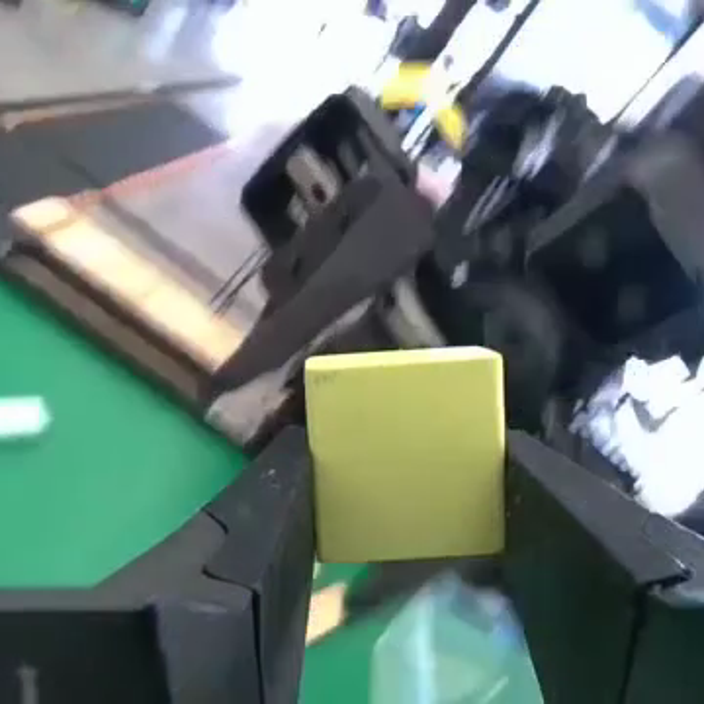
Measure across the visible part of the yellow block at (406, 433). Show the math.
Physical span ≈ 3.2 cm
Edges: (401, 350), (414, 557)
Span in pixels = √((414 − 401)² + (557 − 350)²) = 207 px
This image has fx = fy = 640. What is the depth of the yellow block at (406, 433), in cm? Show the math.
Distance from the camera = focal length × physical span ÷ span in pixels = 640 × 3.2 ÷ 207 = 9.9 cm
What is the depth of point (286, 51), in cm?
465.7
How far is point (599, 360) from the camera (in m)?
0.202
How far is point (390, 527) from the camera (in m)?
0.099
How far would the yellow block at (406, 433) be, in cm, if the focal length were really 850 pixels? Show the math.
Distance from the camera = focal length × physical span ÷ span in pixels = 850 × 3.2 ÷ 207 = 13.1 cm
